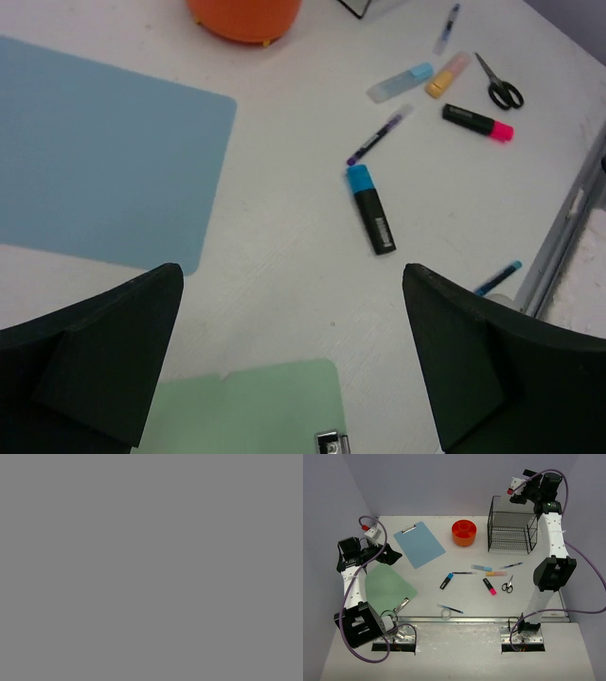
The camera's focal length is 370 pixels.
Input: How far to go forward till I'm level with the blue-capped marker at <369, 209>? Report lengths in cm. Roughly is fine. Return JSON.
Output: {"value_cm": 19}
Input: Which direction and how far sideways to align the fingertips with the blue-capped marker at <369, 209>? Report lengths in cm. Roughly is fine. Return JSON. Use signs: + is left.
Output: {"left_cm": -8}
